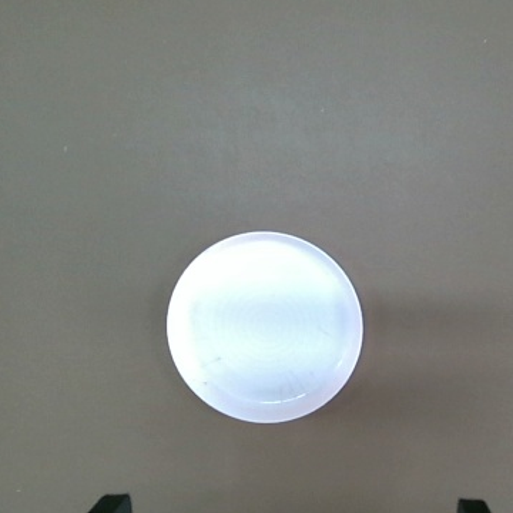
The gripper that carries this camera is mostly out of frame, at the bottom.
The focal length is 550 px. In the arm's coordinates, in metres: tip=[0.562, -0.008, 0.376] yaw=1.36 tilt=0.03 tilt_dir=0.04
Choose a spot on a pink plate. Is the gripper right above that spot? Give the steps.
Pink plate: pixel (264, 328)
Spot straight below the gripper: (317, 316)
Gap right in the picture ≈ -0.052 m
Gap up in the picture ≈ -0.011 m
Picture right, in the arm's axes = (cos(yaw), sin(yaw)) = (cos(1.36), sin(1.36)) = (0.209, 0.978)
Picture up, in the arm's axes = (-sin(yaw), cos(yaw)) = (-0.978, 0.209)
Move = gap right × picture right + gap up × picture up = -0.052 × (0.209, 0.978) + (-0.011) × (-0.978, 0.209) = (0.000, -0.053) m
New position = tip + move = (0.562, -0.008) + (0.000, -0.053) = (0.562, -0.061) m
Length of the move = √(0.000² + (-0.053)²) = 0.053 m
Lined up (within 0.02 m)? 0.053 ≥ 0.02, so no
